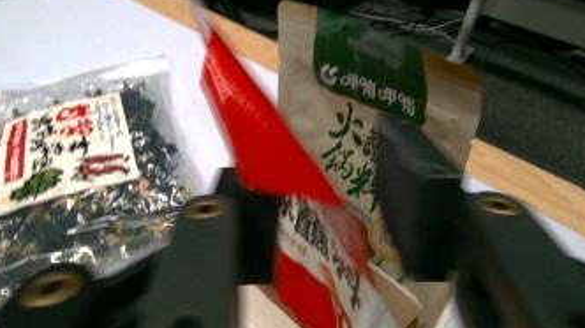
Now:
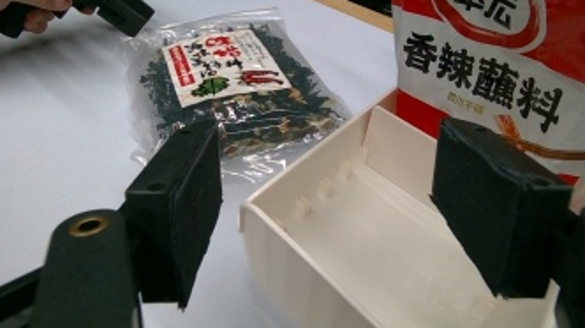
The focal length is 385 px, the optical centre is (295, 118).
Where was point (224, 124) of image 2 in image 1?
[38, 242]
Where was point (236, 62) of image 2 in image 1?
[83, 144]
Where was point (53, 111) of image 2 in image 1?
out of view
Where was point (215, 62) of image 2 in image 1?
[57, 145]
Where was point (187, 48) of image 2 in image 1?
[34, 124]
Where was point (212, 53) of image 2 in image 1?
[59, 131]
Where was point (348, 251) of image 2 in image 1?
out of view
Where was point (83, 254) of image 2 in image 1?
on the gripper
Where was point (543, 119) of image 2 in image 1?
[351, 290]
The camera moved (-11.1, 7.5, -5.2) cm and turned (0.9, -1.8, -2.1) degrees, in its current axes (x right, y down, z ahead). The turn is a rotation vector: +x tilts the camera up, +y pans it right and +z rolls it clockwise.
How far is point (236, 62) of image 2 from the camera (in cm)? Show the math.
In image 1: (83, 144)
Lens distortion: small
Without the rotation = (83, 144) rotated by (-0.9, 1.8, 2.1) degrees = (97, 142)
Disparity in x = 97 - 236 = -139 px
Pixels from centre = 97 - 295 = -198 px
Depth = (focal length · move right - pixels from centre · move ahead) / disparity = (385 · (-11.1) - (-198) · (-5.2)) / (-139) = (-4273.5 - 1029.6) / (-139) = -5303.1 / (-139) = 38.2 cm
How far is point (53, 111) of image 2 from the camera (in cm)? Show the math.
In image 1: out of view, so can't triangulate
Estimated depth ≈ 34.7 cm
